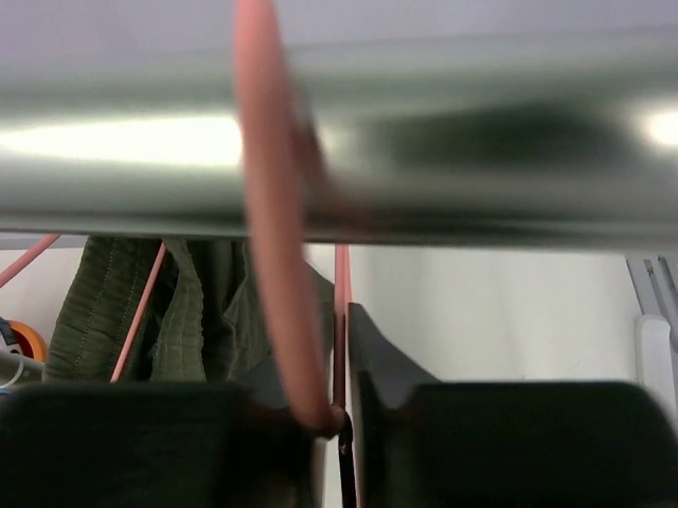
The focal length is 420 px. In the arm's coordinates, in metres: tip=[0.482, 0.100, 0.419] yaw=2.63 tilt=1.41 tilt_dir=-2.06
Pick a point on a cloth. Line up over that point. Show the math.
Cloth: at (201, 332)
Spot straight below the gripper: (392, 447)
Offset right in the image ≈ -0.115 m
Offset up in the image ≈ 0.043 m
Image right, in the arm's axes = (cos(yaw), sin(yaw)) = (cos(2.63), sin(2.63)) = (-0.872, 0.490)
Image up, in the arm's axes = (-sin(yaw), cos(yaw)) = (-0.490, -0.872)
Move = offset right × image right + offset up × image up = -0.115 × (-0.872, 0.490) + 0.043 × (-0.490, -0.872) = (0.079, -0.094) m
Target = tip + move = (0.482, 0.100) + (0.079, -0.094) = (0.561, 0.006) m
Length of the move = √(0.079² + (-0.094)²) = 0.123 m
Already lined up (within 0.02 m)? 0.123 ≥ 0.02, so no
